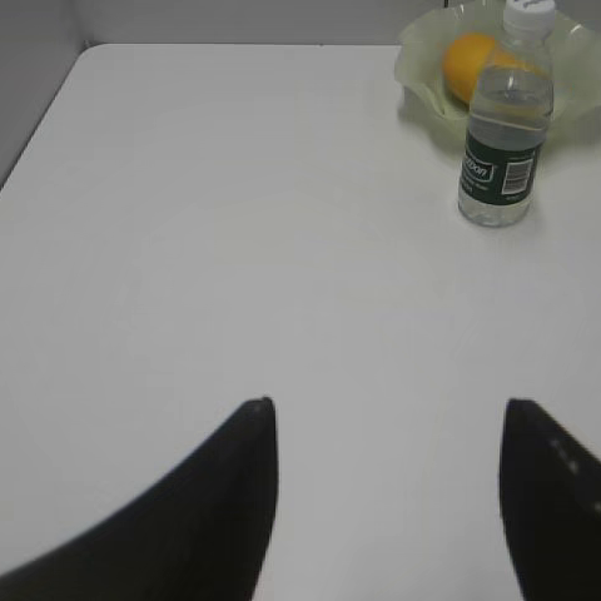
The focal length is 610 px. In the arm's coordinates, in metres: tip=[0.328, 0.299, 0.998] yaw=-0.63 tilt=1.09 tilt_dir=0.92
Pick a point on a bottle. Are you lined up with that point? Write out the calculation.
Bottle: at (512, 99)
Spot straight below the gripper: below the picture
Offset right in the picture ≈ 0.093 m
Offset up in the picture ≈ 0.317 m
Picture right, in the arm's axes = (cos(yaw), sin(yaw)) = (cos(-0.63), sin(-0.63)) = (0.808, -0.589)
Picture up, in the arm's axes = (-sin(yaw), cos(yaw)) = (0.589, 0.808)
Move = offset right · picture right + offset up · picture up = 0.093 · (0.808, -0.589) + 0.317 · (0.589, 0.808) = (0.262, 0.201) m
New position = tip + move = (0.328, 0.299) + (0.262, 0.201) = (0.590, 0.500) m
Distance to move = √(0.262² + 0.201²) = 0.330 m
Lined up (within 0.02 m)? 0.330 ≥ 0.02, so no
